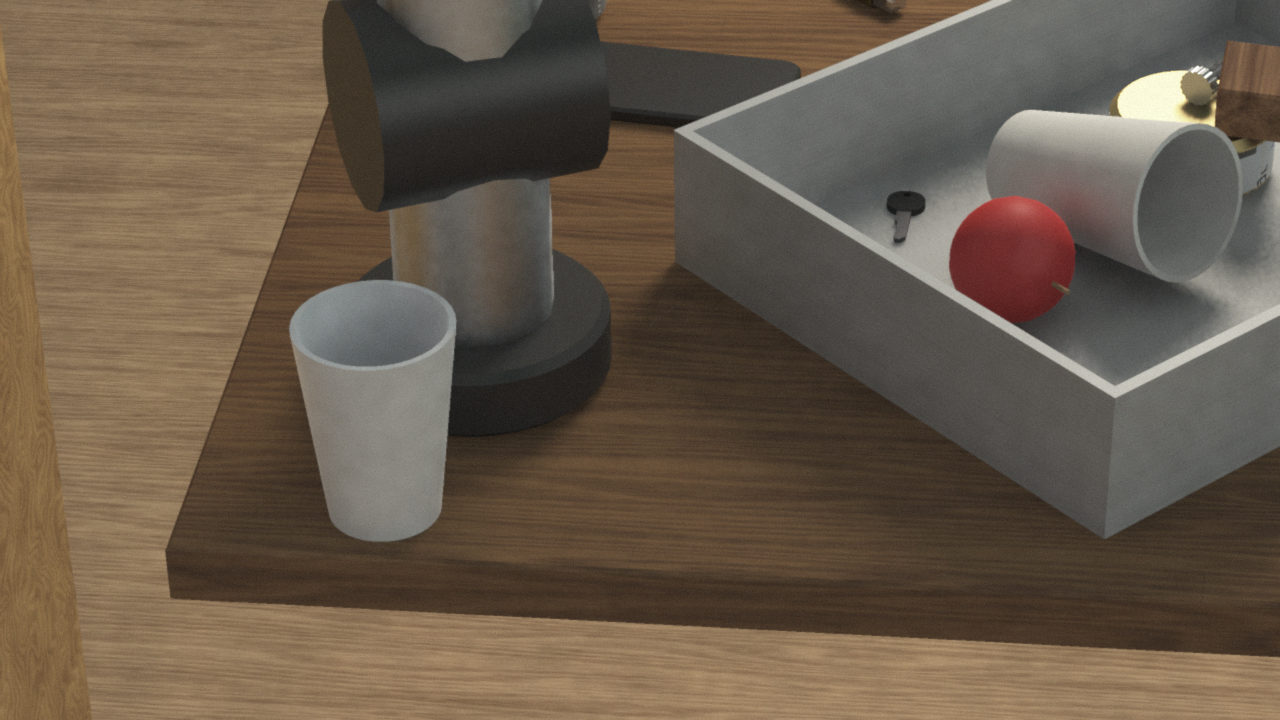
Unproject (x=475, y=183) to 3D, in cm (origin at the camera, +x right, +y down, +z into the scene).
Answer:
(-7.3, -7.9, 151.5)

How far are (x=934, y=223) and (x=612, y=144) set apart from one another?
0.185m

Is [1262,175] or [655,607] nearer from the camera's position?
[655,607]

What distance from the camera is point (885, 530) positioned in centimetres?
150.1

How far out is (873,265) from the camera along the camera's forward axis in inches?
61.31

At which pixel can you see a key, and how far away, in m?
(904, 211), 1.716 m

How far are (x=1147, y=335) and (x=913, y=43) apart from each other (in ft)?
0.679

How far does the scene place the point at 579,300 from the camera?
159.6cm

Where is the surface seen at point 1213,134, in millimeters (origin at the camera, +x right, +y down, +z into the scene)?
(275, -108, 1630)

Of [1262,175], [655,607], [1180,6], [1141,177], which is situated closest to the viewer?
[655,607]

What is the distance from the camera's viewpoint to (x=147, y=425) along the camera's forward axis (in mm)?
2810

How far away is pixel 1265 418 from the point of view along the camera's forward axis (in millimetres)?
1533

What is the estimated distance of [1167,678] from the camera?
8.256 ft

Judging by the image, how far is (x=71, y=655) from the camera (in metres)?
2.303

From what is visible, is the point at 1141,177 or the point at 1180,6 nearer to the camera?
the point at 1141,177

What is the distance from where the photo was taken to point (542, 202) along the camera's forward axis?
154.8 cm

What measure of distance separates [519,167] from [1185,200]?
14.11 inches

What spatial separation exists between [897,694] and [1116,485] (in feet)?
3.419
